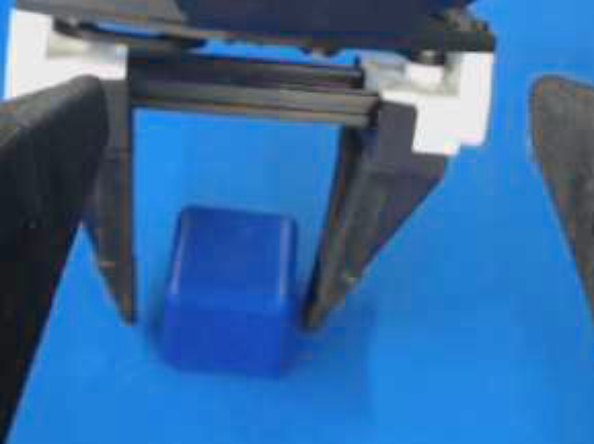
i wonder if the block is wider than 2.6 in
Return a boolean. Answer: False
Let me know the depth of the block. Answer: About 16.5 in from the camera.
